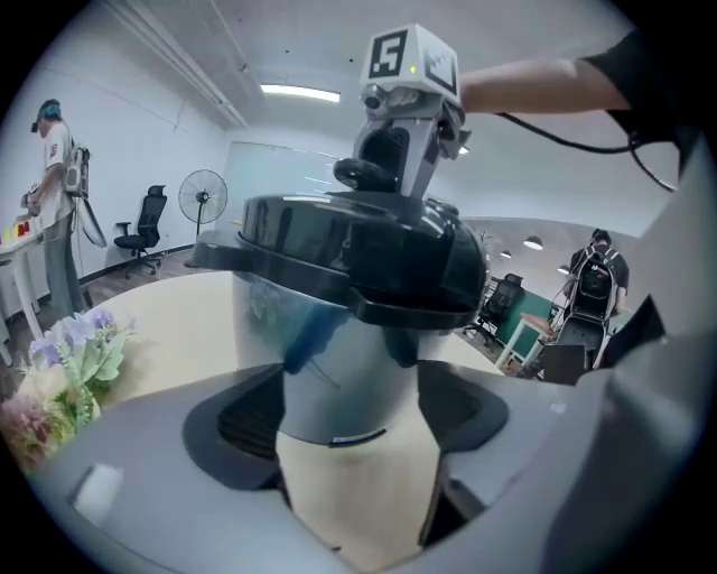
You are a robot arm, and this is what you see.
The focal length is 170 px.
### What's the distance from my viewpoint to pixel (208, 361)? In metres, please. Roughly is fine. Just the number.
0.20

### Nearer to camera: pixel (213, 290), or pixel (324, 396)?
pixel (324, 396)

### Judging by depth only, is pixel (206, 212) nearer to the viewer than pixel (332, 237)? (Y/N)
N.

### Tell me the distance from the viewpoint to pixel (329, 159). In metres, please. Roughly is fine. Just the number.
3.18

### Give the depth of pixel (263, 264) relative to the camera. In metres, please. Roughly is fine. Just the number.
0.08

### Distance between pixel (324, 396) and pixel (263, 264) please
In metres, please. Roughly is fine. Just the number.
0.10

